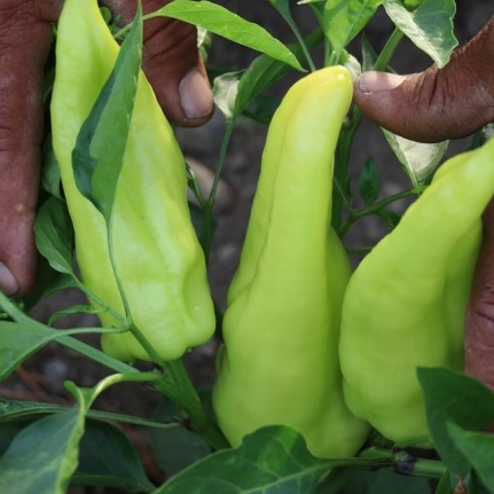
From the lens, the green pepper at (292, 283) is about 47 cm away.
